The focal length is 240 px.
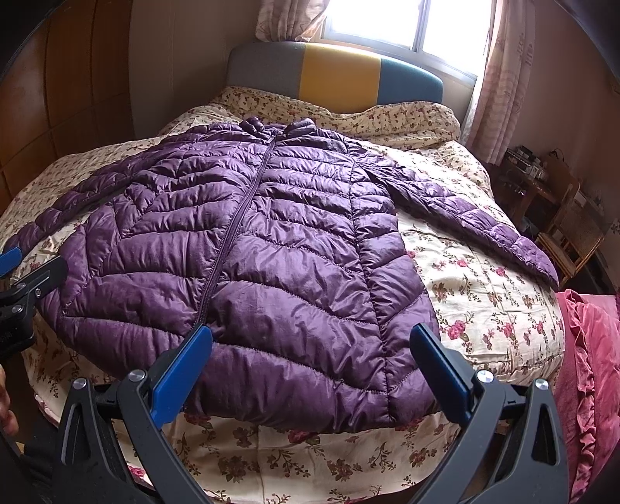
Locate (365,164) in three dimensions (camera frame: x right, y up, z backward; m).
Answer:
(0.109, 0.188, -0.427)

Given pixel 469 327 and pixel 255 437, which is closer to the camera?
pixel 255 437

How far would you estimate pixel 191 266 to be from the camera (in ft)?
0.670

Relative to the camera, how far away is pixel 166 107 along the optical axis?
3.921 ft

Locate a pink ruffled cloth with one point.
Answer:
(593,368)

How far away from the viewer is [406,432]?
179 millimetres

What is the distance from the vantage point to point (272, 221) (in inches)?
10.87

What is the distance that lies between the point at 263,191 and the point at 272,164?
10.3 cm

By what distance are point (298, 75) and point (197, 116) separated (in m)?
0.510

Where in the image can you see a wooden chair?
(574, 229)

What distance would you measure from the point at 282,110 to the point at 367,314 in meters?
1.061

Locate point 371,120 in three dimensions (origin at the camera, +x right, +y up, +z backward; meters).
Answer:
(0.291, 0.656, -0.951)

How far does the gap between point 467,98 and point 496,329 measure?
5.037 feet

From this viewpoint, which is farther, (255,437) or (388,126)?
(388,126)

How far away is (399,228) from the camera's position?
1.113ft

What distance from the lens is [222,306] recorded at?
17.6cm

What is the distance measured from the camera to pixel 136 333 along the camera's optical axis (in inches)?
5.82

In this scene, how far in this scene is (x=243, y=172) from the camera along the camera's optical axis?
35.2 centimetres

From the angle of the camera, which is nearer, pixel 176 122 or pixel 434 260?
pixel 434 260
